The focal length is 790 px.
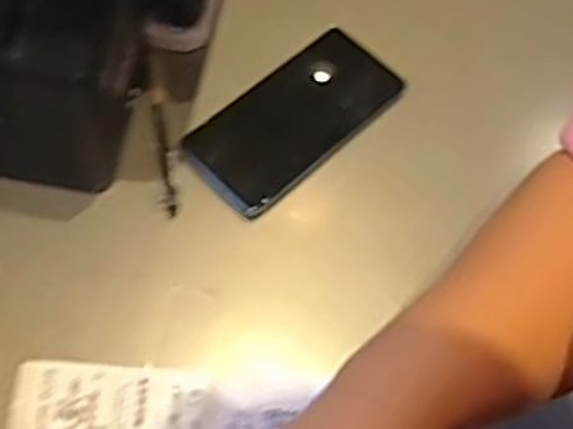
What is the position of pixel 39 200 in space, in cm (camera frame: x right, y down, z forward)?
(-16.6, -1.0, 51.9)

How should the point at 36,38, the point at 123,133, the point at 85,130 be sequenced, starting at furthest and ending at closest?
1. the point at 123,133
2. the point at 85,130
3. the point at 36,38

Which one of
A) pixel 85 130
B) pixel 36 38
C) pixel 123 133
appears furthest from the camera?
pixel 123 133

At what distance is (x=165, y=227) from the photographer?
1.684 feet

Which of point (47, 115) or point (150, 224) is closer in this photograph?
point (47, 115)

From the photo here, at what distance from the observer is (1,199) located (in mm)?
517

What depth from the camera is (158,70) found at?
560mm

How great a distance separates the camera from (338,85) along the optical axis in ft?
1.904

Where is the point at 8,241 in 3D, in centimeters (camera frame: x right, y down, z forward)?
(-18.1, 1.8, 50.3)

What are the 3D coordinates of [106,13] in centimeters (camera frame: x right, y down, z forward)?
(-10.6, -11.8, 45.1)

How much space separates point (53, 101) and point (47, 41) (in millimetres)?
34

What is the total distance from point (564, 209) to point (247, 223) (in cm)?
23.6

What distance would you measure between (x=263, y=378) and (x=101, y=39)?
220 millimetres

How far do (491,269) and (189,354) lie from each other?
0.725 feet

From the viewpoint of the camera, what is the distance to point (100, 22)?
0.447 m

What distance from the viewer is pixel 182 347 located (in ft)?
1.581

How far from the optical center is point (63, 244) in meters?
0.505

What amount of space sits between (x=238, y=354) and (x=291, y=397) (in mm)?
41

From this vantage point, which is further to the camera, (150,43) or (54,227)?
(150,43)

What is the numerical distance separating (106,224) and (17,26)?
144 mm

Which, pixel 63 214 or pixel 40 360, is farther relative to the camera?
pixel 63 214

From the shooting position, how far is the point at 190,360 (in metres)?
0.478

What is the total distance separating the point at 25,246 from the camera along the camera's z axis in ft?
1.652
